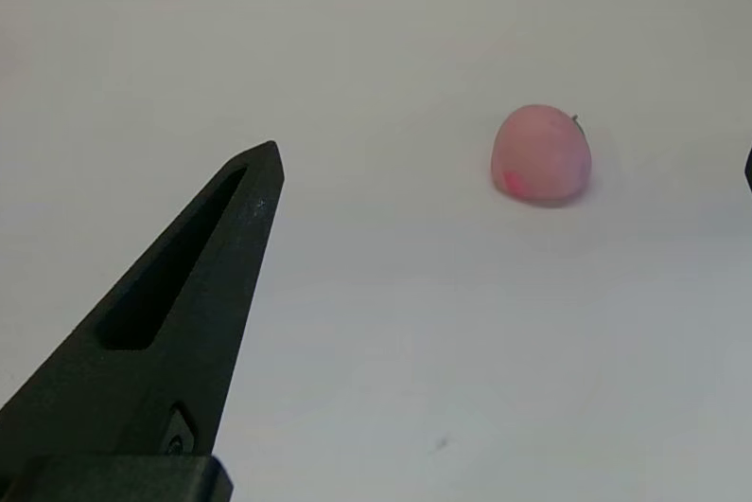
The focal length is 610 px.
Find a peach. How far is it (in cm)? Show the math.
Position in the image: (541, 154)
Endpoints: (492, 149), (591, 161)
Span in pixels = √((591 - 492)² + (161 - 149)²) = 100 px
True span ≈ 6.4 cm
Distance = focal length × true span / span in pixels = 610 × 6.4 / 100 = 39.0 cm
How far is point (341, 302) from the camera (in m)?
0.355
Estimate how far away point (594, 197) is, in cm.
40.8
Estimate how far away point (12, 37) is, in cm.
63.4
